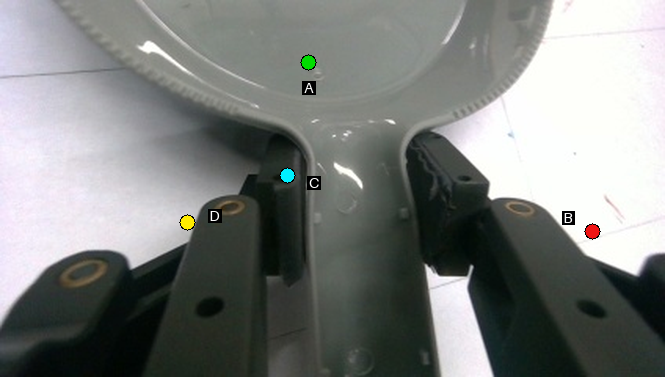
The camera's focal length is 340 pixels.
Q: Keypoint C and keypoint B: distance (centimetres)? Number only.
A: 13.7
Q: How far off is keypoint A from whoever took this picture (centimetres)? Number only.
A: 12.0
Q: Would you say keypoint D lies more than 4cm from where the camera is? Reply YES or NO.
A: YES
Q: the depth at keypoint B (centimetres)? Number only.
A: 14.2
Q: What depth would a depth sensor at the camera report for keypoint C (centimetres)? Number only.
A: 7.9
